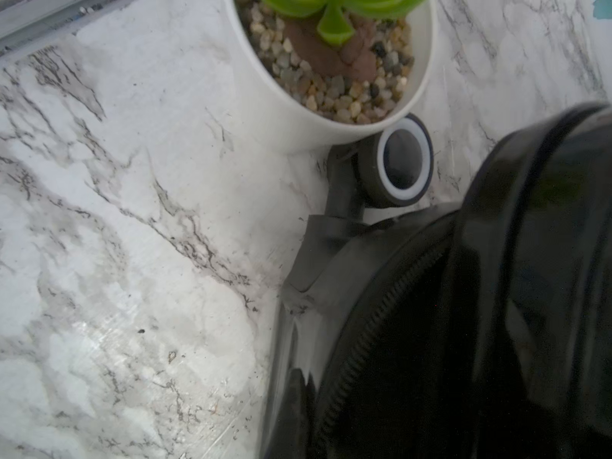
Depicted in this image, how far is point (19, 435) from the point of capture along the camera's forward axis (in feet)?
0.44

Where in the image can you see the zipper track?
[371,330]

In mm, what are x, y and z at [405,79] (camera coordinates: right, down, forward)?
(45, -64, 119)

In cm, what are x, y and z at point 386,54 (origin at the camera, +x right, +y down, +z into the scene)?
(3.6, -7.4, 11.8)

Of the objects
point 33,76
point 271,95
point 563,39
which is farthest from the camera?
point 563,39

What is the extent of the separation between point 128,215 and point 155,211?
0.55 inches

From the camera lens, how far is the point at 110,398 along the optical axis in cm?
14.9

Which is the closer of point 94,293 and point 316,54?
point 316,54

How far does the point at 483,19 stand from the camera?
238 millimetres

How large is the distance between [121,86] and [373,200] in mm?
157

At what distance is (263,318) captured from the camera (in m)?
0.18

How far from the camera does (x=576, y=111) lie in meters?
0.07

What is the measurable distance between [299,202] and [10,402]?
0.19 meters

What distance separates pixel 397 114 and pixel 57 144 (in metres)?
0.17

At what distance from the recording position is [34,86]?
13.3 centimetres

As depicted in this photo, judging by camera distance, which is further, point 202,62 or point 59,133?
point 202,62

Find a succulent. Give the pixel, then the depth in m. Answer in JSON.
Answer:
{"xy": [331, 67], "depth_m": 0.107}

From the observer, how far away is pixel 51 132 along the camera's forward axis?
0.445 feet

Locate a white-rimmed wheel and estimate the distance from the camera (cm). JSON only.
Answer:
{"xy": [400, 159], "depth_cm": 14.8}

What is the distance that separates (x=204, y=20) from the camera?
159 mm
